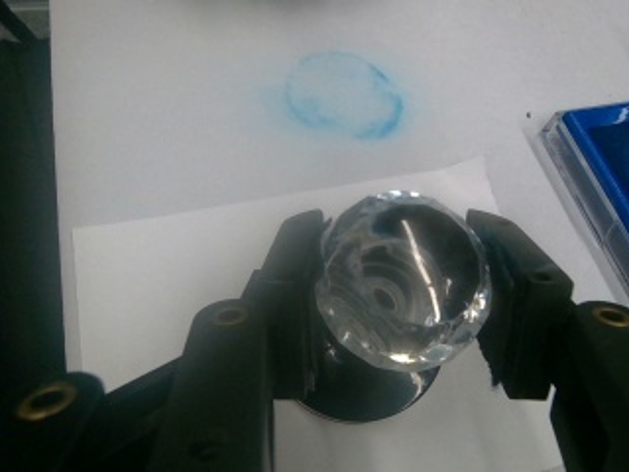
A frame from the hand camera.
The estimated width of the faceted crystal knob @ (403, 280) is 3.4 cm.
